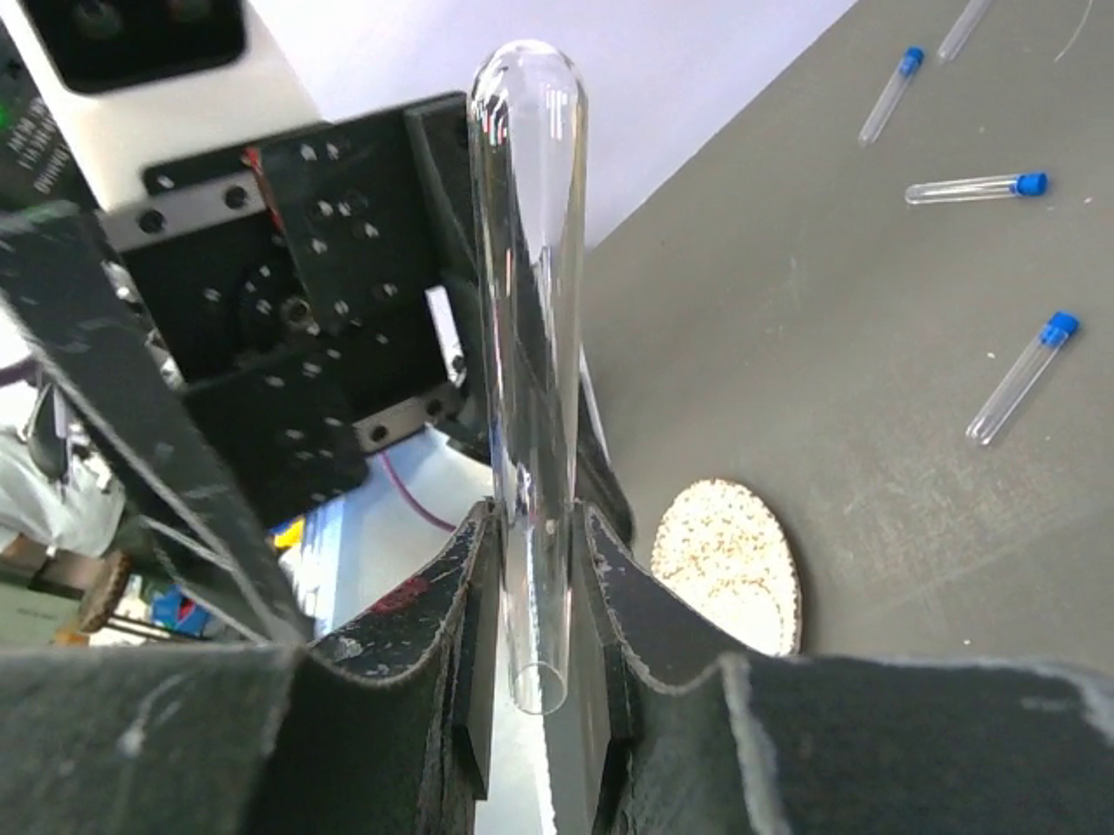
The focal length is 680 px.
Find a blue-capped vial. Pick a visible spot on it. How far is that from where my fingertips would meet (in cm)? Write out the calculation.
Where the fingertips would meet: at (539, 516), depth: about 14.9 cm
Blue-capped vial: at (911, 61), depth: about 53.4 cm
Forward = object depth - fingertip depth = 53.4 - 14.9 = 38.5 cm
Right of the fingertips: about 28.5 cm
Down from the fingertips: about -30.7 cm
Straight-line distance = sqrt(forward^2 + right^2 + down^2) = sqrt(38.5^2 + 28.5^2 + (-30.7)^2) = 56.9 cm
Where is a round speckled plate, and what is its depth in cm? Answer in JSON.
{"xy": [721, 555], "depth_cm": 47.9}
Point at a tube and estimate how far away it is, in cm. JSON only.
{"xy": [528, 103], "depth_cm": 8.2}
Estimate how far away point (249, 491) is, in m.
0.191
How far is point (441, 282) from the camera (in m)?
0.200
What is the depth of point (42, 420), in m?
0.702
